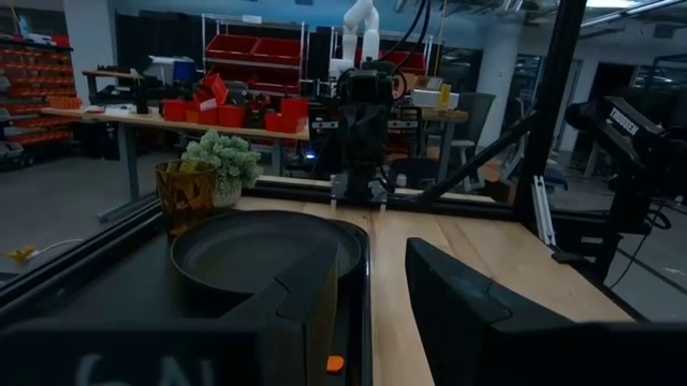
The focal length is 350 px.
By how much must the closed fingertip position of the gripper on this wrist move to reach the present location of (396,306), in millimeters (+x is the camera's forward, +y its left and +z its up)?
(331, -54, -120)

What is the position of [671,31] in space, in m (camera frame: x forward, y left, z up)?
(4.148, -3.909, 1.984)

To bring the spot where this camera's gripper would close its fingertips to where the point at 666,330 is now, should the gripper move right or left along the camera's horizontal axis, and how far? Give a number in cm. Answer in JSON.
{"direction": "right", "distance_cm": 2.3}

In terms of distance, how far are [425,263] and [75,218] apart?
3.357m

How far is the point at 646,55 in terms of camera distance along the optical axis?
14.117ft

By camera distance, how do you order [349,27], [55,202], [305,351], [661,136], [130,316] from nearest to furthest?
[305,351] < [130,316] < [661,136] < [349,27] < [55,202]

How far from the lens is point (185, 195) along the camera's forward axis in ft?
1.800

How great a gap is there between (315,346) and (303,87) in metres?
3.988

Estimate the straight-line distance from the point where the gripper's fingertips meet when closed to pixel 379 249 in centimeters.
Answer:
48.9

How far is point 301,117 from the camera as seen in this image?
2.342 m

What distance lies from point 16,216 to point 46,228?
16.06 inches

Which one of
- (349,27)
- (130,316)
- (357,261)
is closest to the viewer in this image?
(130,316)

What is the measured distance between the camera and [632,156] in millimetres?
727

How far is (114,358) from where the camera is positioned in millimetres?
34

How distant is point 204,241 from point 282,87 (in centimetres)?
345.4

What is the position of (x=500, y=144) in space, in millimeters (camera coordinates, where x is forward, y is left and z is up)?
(740, -330, 112)

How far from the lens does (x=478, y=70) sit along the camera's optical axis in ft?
16.337

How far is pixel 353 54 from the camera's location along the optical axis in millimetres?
2329

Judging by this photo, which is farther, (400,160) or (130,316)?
(400,160)

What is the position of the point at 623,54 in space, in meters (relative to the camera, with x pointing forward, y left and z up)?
(4.389, -3.537, 1.820)

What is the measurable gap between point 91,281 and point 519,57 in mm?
5629

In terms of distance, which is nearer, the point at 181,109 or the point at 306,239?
the point at 306,239

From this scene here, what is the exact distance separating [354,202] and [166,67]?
400.3 cm

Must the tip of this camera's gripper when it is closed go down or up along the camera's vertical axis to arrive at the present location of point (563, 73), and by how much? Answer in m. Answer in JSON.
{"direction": "up", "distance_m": 0.262}

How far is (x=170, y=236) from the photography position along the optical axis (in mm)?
558

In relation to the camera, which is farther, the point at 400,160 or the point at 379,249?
the point at 400,160

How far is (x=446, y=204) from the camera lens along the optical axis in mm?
800
